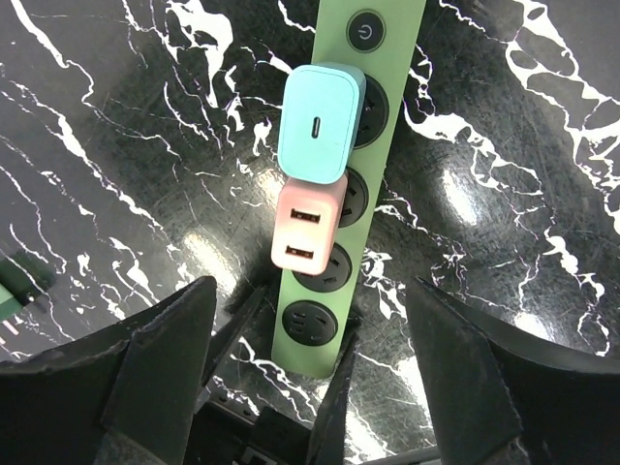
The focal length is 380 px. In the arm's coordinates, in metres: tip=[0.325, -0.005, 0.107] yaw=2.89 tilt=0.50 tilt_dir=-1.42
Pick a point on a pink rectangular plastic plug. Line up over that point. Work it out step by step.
Pink rectangular plastic plug: pixel (308, 228)
Going straight down, the gripper lands at: (320, 260)
Gap right in the image ≈ -0.004 m
Gap up in the image ≈ 0.015 m
Image right, in the arm's axes = (cos(yaw), sin(yaw)) = (cos(2.89), sin(2.89)) = (-0.969, 0.249)
Image up, in the arm's axes = (-sin(yaw), cos(yaw)) = (-0.249, -0.969)
Move = gap right × image right + gap up × image up = -0.004 × (-0.969, 0.249) + 0.015 × (-0.249, -0.969) = (0.000, -0.016) m
Target = tip + move = (0.325, -0.005) + (0.000, -0.016) = (0.325, -0.021) m
Length of the move = √(0.000² + (-0.016)²) = 0.016 m
Lined up before the move (within 0.02 m)? 0.016 < 0.02, so yes
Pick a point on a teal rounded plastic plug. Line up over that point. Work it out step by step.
Teal rounded plastic plug: pixel (320, 121)
Going straight down, the gripper lands at: (320, 260)
Gap right in the image ≈ 0.001 m
Gap up in the image ≈ 0.060 m
Image right, in the arm's axes = (cos(yaw), sin(yaw)) = (cos(2.89), sin(2.89)) = (-0.969, 0.249)
Image up, in the arm's axes = (-sin(yaw), cos(yaw)) = (-0.249, -0.969)
Move = gap right × image right + gap up × image up = 0.001 × (-0.969, 0.249) + 0.060 × (-0.249, -0.969) = (-0.016, -0.058) m
Target = tip + move = (0.325, -0.005) + (-0.016, -0.058) = (0.309, -0.063) m
Length of the move = √((-0.016)² + (-0.058)²) = 0.060 m
Lined up before the move (within 0.02 m)? 0.060 ≥ 0.02, so no
